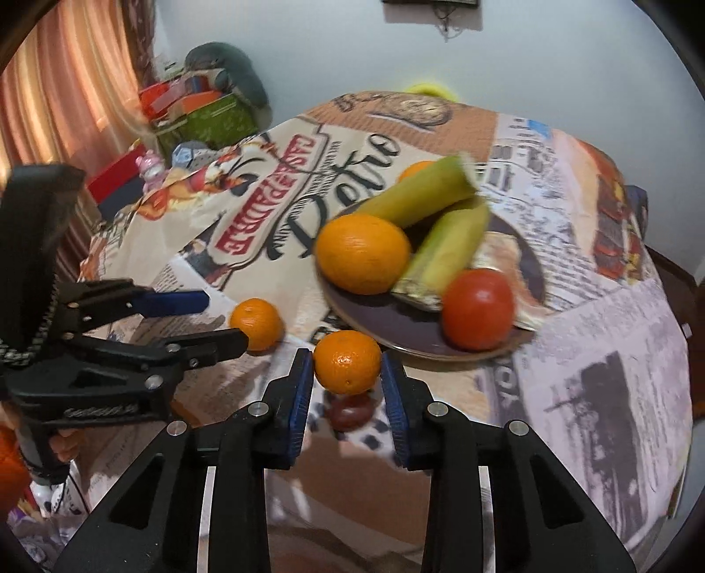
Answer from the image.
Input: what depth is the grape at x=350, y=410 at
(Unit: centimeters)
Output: Approximately 14.1 cm
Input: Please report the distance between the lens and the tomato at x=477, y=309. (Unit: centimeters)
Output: Approximately 13.4 cm
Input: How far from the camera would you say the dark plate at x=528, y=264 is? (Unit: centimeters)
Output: Approximately 19.2 cm
